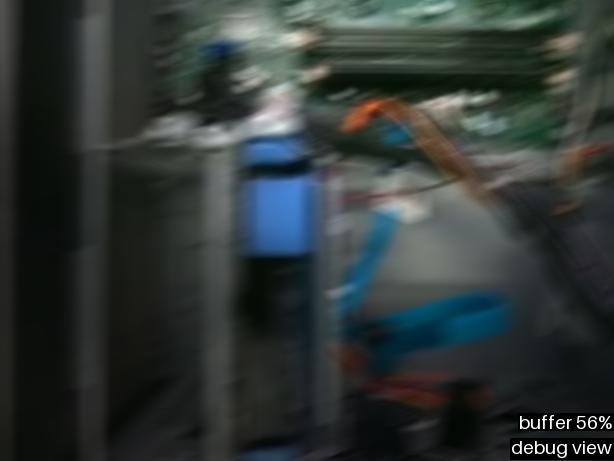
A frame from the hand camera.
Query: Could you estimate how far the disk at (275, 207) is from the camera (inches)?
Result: roughly 8.0 inches
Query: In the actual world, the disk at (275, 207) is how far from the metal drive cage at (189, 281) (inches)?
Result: roughly 6.8 inches
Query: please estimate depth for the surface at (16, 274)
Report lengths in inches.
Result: roughly 7.4 inches
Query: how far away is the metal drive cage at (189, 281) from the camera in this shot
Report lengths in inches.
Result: roughly 14.1 inches
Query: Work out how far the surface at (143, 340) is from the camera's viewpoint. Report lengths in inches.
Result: roughly 12.7 inches
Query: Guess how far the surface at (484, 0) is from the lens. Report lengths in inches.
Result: roughly 13.3 inches
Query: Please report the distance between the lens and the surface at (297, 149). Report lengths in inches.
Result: roughly 8.0 inches
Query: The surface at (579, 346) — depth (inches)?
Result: roughly 13.5 inches
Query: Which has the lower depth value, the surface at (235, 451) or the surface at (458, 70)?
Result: the surface at (235, 451)
